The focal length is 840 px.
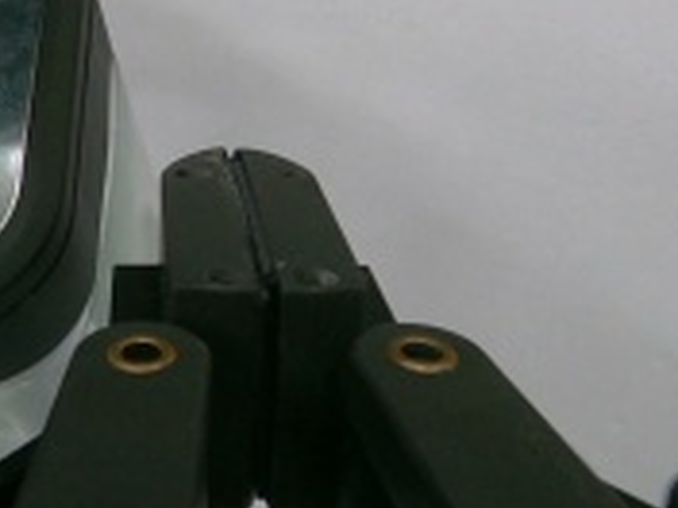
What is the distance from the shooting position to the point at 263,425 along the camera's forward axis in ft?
0.275

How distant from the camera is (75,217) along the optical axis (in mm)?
95

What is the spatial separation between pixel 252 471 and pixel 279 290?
0.018 metres

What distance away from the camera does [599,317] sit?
18.3 cm

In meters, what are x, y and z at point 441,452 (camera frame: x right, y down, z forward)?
(0.007, 0.014, 0.065)

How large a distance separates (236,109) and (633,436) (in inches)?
4.48

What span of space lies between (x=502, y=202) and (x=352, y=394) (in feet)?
0.425

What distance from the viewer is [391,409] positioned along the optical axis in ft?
0.228

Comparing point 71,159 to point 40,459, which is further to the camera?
point 71,159

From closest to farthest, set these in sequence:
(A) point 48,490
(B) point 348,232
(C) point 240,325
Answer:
(A) point 48,490, (C) point 240,325, (B) point 348,232

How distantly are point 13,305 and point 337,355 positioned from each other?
39 mm

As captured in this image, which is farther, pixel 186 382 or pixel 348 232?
pixel 348 232

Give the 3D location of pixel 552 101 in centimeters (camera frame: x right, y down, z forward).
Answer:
(5.0, -3.7, 21.3)

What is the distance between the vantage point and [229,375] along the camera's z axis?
8.1 centimetres

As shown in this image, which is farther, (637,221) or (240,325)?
(637,221)

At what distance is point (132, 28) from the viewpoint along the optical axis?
0.756ft

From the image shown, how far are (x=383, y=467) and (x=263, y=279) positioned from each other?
2.3 centimetres

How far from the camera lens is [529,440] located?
6.7cm

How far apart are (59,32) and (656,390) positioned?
130 mm

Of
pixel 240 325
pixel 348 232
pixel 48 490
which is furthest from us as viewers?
pixel 348 232

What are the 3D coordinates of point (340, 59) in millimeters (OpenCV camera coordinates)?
(0, -51, 222)

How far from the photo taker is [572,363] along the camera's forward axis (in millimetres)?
178

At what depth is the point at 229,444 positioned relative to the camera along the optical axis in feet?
0.268
